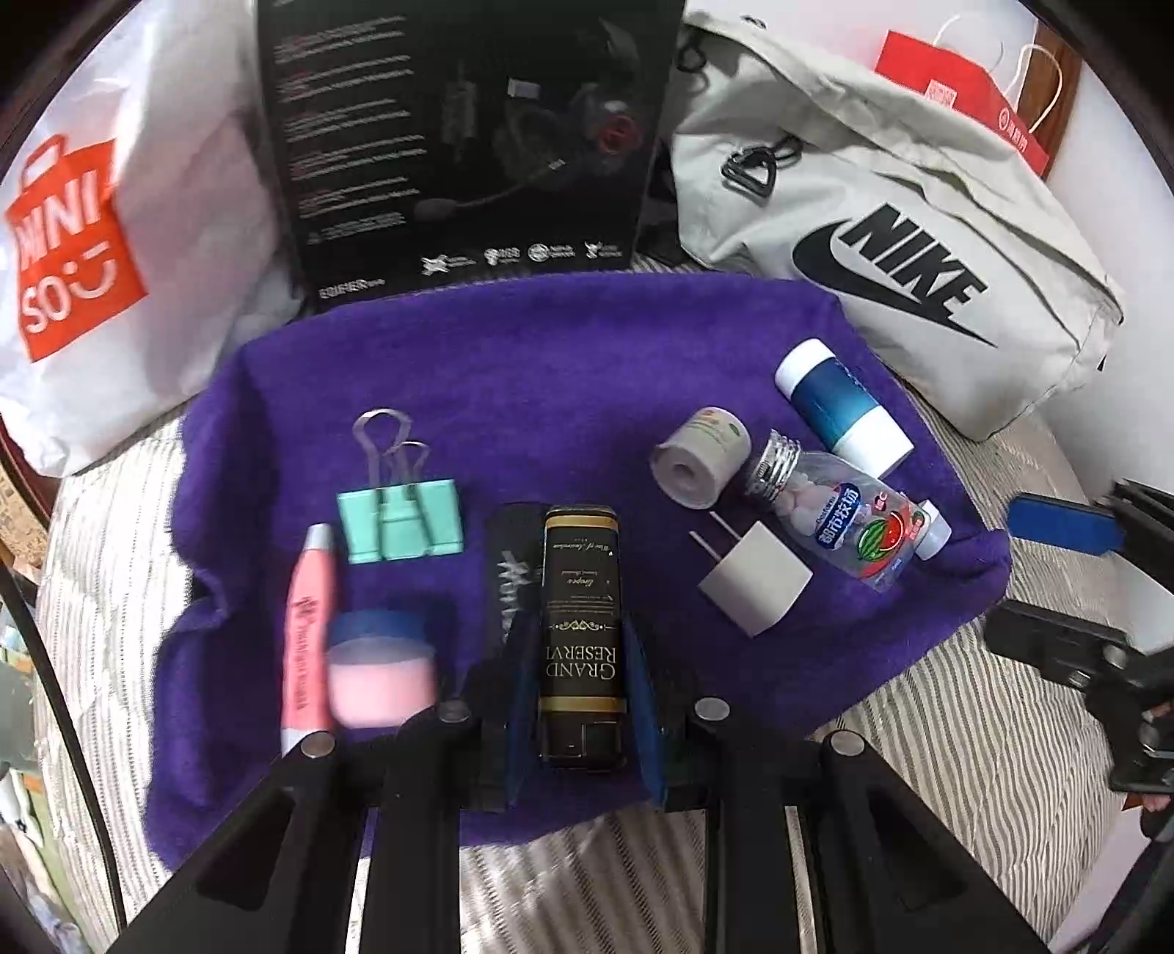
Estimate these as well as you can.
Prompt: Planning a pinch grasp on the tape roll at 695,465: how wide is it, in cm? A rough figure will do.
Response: Approximately 3 cm.

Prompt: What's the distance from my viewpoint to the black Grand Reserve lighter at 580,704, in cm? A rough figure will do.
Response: Approximately 11 cm.

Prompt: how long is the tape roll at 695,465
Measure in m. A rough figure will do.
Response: Approximately 0.04 m.

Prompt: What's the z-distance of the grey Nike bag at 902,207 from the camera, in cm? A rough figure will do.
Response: Approximately 17 cm.

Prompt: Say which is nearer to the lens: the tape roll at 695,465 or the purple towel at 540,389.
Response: The tape roll.

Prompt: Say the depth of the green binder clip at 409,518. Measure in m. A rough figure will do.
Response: Approximately 0.15 m.

